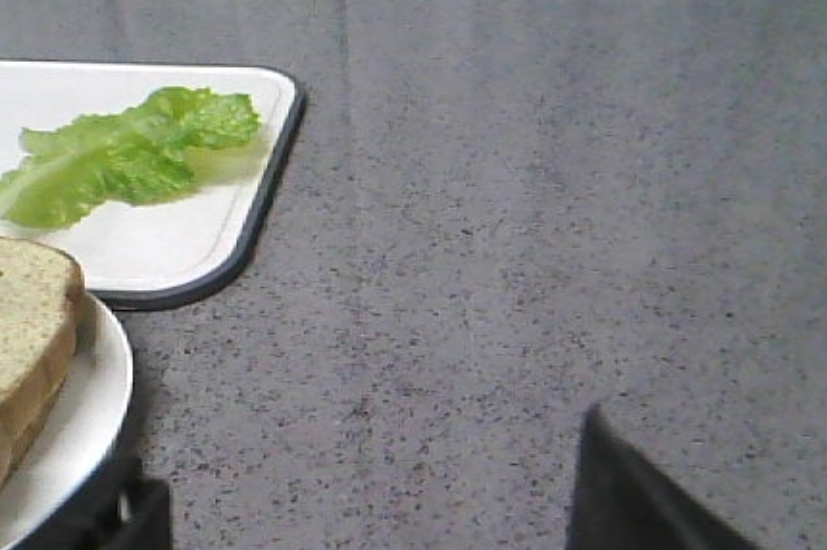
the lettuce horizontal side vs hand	left
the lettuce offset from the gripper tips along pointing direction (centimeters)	39.1
